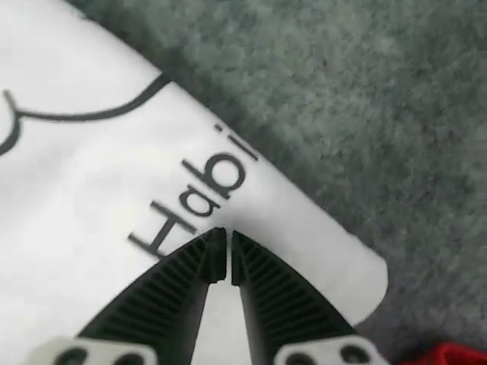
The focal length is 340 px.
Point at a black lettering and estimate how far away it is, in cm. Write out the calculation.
Pixel: (205, 176)
Opposite edges: (204, 182), (227, 154)
Span in the image = √((227 - 204)² + (182 - 154)²) = 36 px
True span ≈ 1.3 cm
Depth = focal length × true span / span in the image = 340 × 1.3 / 36 = 12.3 cm
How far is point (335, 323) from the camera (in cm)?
8.4
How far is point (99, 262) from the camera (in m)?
0.123
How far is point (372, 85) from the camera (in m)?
0.122
